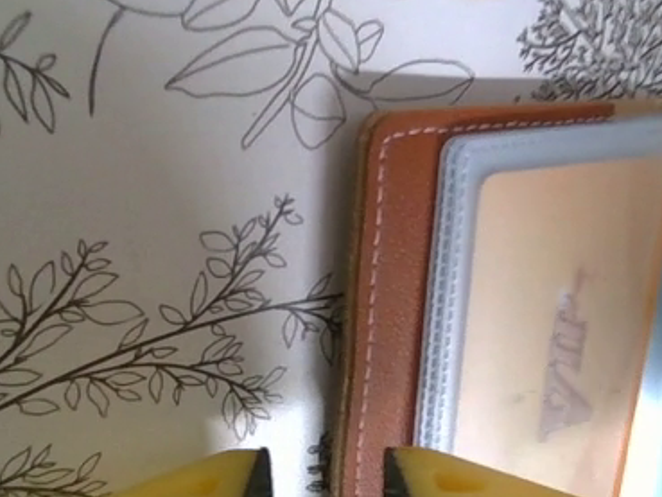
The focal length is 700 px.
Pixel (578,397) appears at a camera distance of 13.2 centimetres.
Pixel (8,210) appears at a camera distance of 7.4 centimetres.
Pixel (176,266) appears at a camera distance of 8.8 centimetres.
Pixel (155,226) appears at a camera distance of 8.5 centimetres.
